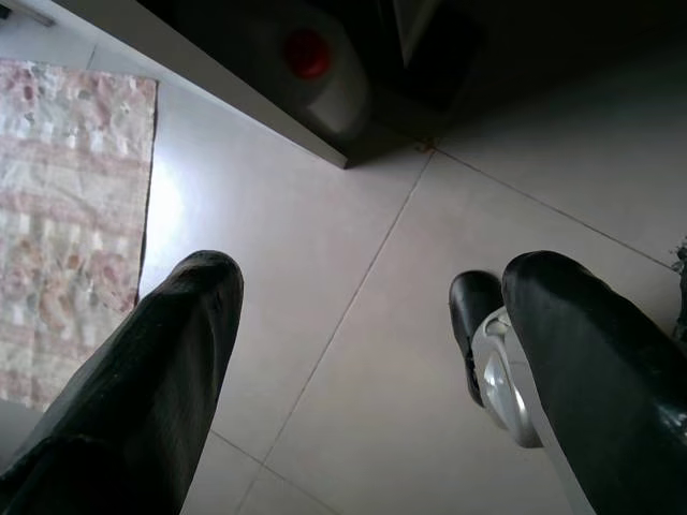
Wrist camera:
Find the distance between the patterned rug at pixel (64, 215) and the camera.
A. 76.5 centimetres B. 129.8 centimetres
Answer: A. 76.5 centimetres
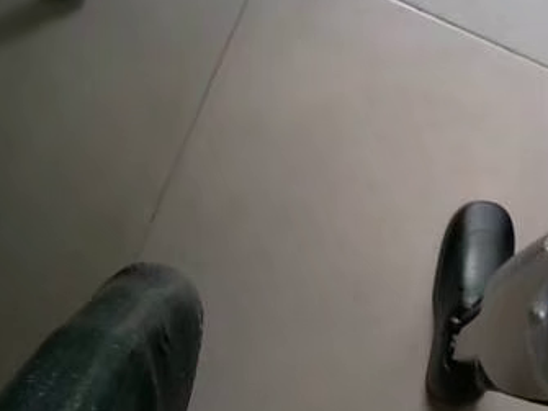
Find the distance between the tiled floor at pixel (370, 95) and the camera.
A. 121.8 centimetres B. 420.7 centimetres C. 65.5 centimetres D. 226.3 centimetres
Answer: C. 65.5 centimetres
